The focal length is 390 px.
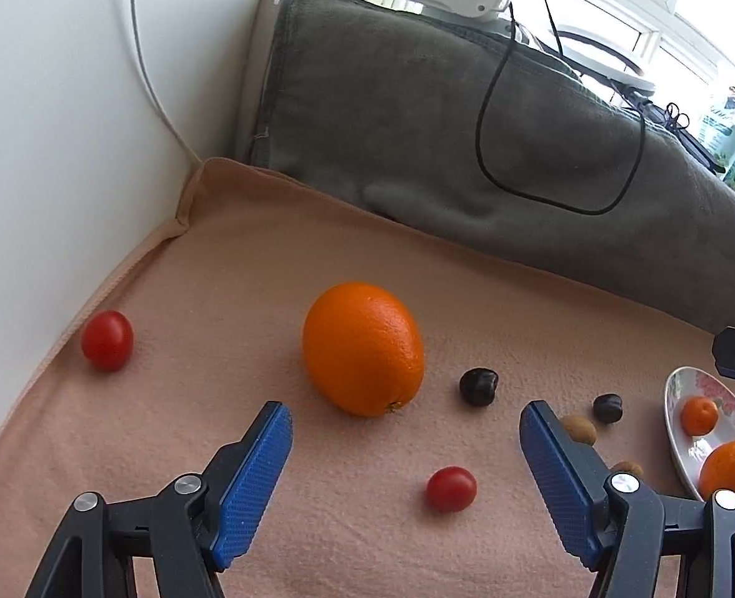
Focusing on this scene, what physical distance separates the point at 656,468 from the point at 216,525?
0.977 ft

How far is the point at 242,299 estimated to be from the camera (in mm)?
248

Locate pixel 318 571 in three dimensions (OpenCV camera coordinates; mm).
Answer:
(-24, 116, 135)

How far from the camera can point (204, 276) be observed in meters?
0.25

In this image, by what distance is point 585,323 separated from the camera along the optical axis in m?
0.32

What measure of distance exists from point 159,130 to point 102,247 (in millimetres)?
86

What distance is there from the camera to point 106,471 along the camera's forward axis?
0.14 m

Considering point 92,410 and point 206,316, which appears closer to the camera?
point 92,410

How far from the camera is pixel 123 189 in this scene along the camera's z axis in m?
0.20

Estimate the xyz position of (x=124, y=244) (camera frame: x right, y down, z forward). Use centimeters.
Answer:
(-16.8, -3.7, 22.5)

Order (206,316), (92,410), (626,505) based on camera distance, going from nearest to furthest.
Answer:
1. (626,505)
2. (92,410)
3. (206,316)

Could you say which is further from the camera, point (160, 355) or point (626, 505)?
point (160, 355)

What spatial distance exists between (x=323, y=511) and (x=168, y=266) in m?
0.20

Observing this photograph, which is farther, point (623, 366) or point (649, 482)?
point (623, 366)

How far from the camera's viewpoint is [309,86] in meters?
0.29

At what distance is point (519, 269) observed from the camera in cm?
35.1

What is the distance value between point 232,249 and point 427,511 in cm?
22.5

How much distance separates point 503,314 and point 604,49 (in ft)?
2.14

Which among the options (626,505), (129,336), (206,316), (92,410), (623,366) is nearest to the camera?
(626,505)

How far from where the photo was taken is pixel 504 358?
266 millimetres

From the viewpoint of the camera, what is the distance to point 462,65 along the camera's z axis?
262 millimetres

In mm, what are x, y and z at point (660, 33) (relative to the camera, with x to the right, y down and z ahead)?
(800, -770, 647)

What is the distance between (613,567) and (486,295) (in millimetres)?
283
